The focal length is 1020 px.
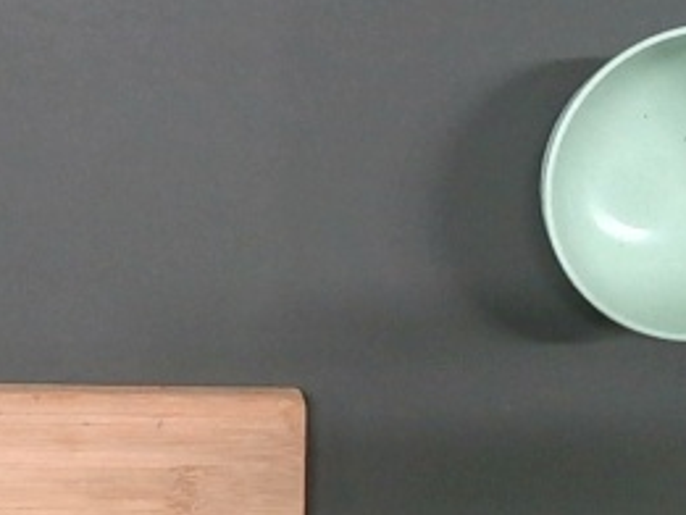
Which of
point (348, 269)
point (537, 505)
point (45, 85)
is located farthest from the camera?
point (537, 505)

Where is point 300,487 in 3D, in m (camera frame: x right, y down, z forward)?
(-0.021, 0.111, 0.495)

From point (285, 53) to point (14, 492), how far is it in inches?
9.71

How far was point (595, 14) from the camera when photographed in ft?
1.589

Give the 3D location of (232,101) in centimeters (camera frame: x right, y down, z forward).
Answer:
(-5.2, -7.3, 47.1)

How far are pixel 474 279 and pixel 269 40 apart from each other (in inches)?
5.90

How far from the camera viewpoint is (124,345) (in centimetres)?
48.6

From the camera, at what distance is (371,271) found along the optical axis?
494 millimetres

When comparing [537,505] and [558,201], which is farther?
[537,505]

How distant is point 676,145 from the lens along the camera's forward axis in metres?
0.491

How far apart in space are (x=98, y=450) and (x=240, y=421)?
0.070 metres

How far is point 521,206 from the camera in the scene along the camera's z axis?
497 mm

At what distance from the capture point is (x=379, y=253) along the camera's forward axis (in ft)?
1.618

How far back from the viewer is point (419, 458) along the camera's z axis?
51.4 cm

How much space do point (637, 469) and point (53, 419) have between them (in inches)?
11.32

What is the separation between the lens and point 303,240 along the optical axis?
0.488 meters

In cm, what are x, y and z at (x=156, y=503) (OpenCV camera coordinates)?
(-9.1, 11.9, 48.8)

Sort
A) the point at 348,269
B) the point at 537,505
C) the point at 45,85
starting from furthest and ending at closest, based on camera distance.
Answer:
the point at 537,505, the point at 348,269, the point at 45,85

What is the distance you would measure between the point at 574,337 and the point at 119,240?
0.224 m

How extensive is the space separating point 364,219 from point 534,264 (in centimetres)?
8.5

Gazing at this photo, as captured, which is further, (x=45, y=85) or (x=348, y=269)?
(x=348, y=269)

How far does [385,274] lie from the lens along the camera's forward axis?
495 mm
